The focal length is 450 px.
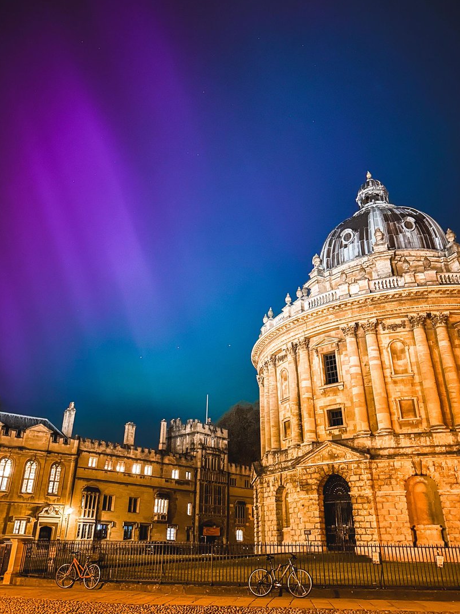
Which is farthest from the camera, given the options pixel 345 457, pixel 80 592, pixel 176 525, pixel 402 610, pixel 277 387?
pixel 176 525

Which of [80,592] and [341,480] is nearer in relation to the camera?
[80,592]

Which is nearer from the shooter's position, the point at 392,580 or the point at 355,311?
the point at 392,580

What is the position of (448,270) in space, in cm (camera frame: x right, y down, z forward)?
(1785, -299, 3684)

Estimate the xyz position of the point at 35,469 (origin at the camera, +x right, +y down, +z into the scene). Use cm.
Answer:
(-1709, 1423, 3958)

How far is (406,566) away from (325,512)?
27.7 feet

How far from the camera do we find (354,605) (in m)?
12.4

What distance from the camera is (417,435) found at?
1121 inches

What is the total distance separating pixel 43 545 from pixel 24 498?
72.4 ft

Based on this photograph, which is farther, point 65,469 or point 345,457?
point 65,469

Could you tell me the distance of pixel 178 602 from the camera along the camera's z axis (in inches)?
503

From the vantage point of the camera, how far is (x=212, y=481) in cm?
5556

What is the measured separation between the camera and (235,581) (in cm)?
1540

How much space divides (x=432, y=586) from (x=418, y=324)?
19760 millimetres

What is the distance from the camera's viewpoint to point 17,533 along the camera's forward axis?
36862mm

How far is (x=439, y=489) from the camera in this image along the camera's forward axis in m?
26.8

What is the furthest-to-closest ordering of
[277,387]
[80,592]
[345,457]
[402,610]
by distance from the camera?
[277,387] > [345,457] > [80,592] > [402,610]

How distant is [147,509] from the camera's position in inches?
1860

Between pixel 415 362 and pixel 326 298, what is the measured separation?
7935 mm

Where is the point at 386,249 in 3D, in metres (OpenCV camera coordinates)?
(13.24, -4.90, 38.24)

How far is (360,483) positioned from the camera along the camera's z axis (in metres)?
28.4

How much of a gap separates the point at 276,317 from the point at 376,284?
362 inches

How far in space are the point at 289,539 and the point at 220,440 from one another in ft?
100
